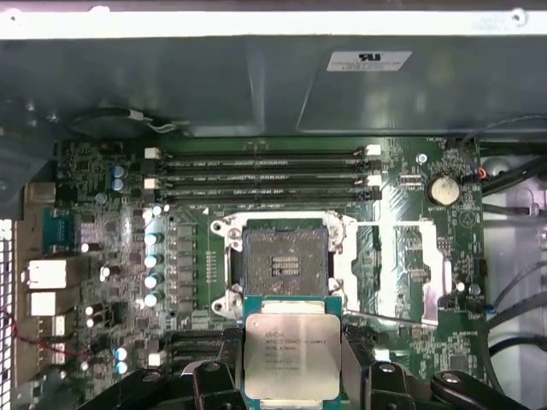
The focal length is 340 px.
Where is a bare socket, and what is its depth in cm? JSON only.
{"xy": [285, 260], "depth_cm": 23.6}
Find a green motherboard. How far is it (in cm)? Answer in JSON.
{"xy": [102, 248], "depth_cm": 23.6}
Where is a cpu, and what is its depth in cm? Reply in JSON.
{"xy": [291, 357], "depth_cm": 15.0}
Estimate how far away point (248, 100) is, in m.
0.17
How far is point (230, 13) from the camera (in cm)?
9.1
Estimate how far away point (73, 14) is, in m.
0.09
